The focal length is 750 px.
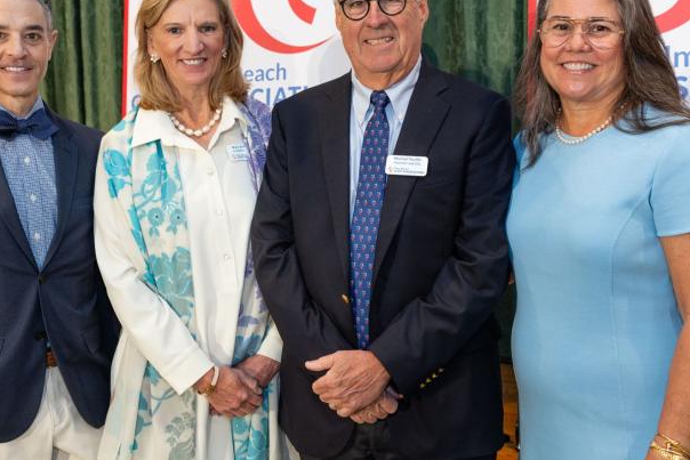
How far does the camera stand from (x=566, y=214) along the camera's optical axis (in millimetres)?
1421

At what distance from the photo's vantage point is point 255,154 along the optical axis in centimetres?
181

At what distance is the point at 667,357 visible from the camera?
1.40m

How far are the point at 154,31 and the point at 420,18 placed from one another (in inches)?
24.6

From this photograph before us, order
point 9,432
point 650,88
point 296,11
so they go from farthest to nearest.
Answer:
point 296,11 > point 9,432 > point 650,88

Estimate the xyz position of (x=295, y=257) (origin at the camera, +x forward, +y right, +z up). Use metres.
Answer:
(1.63, -0.11, -0.06)

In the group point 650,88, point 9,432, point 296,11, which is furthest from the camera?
point 296,11

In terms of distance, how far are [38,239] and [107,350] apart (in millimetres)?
347

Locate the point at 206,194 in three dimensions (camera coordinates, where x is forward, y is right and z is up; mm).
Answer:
(1725, -324, 83)

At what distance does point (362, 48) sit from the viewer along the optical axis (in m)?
1.60

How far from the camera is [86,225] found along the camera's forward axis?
5.83 feet

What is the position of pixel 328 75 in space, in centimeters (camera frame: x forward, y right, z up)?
(253, -6, 52)

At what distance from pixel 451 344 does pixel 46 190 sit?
1.01 m

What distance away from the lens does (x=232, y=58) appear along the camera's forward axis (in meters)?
1.86

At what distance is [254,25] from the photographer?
2.61 metres

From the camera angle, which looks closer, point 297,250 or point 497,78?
point 297,250

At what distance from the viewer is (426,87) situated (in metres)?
1.60

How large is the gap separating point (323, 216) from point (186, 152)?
397 millimetres

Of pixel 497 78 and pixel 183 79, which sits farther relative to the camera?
pixel 497 78

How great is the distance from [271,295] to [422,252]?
34cm

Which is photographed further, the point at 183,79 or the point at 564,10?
the point at 183,79

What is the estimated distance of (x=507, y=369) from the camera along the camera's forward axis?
111 inches

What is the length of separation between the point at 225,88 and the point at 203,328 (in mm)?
598
